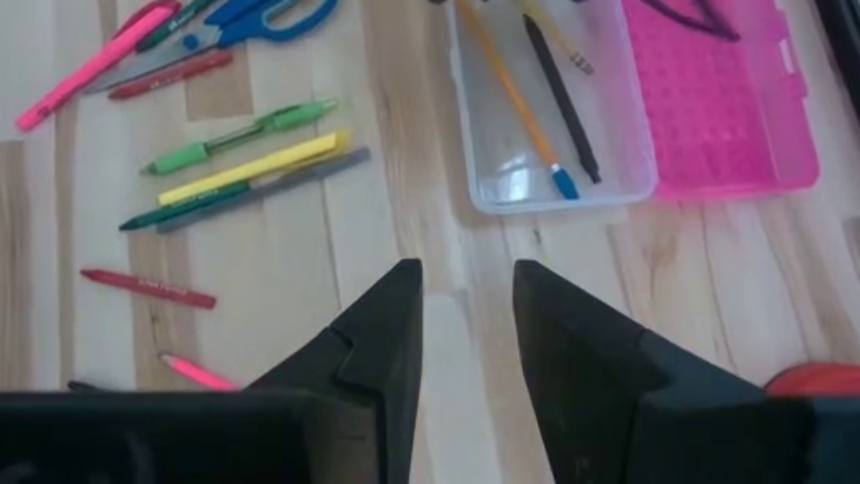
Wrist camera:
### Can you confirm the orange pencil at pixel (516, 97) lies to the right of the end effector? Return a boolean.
true

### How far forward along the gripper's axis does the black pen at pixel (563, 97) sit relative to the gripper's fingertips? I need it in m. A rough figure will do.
0.32 m

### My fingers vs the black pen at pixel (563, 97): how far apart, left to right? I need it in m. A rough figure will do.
right by 0.10 m

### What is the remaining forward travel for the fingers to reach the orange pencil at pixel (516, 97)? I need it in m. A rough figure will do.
0.31 m

